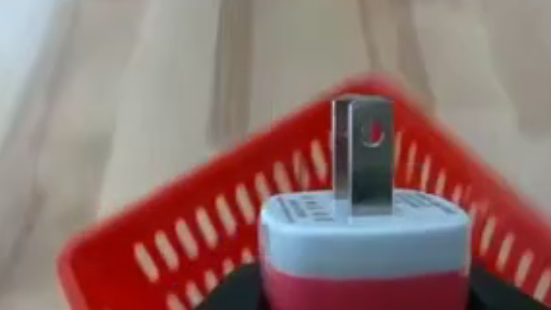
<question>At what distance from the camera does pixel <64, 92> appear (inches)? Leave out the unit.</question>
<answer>12.5</answer>
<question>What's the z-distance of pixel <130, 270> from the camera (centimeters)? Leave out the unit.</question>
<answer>18.8</answer>
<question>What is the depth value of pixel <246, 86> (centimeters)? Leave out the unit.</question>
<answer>29.3</answer>
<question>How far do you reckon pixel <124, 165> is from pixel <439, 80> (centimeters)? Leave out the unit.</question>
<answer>14.2</answer>
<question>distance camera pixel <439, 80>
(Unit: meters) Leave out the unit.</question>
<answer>0.271</answer>
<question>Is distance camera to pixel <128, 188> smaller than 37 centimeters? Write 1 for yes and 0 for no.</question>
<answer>1</answer>
